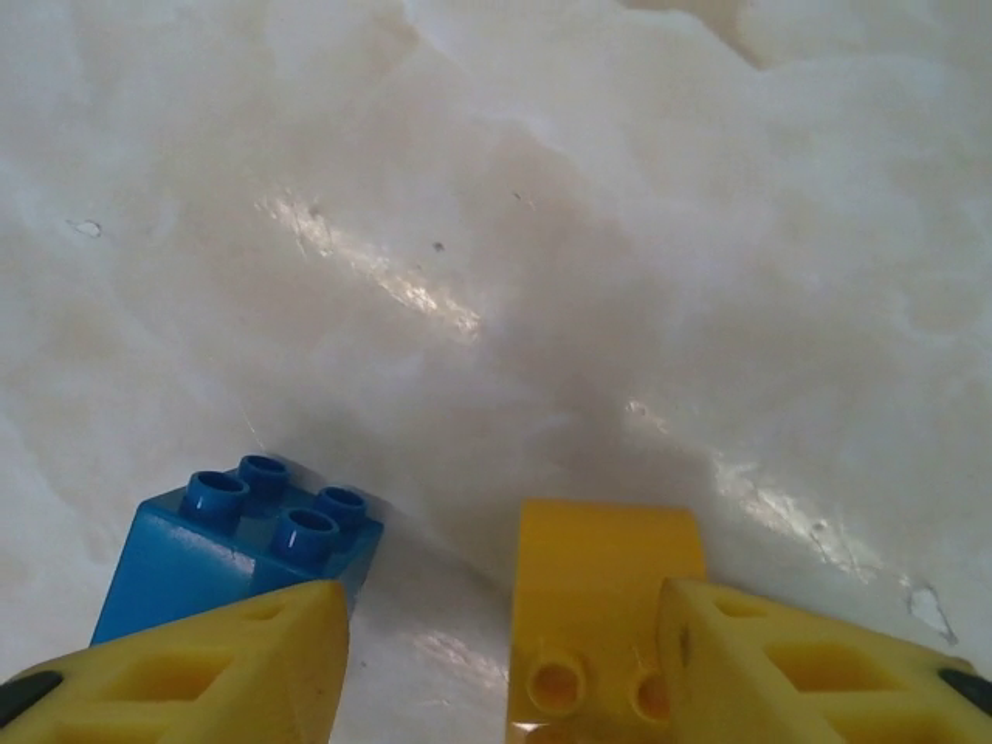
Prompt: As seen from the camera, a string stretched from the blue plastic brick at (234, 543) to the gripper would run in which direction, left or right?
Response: right

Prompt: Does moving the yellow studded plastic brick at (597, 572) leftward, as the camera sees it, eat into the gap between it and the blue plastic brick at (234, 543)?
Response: yes

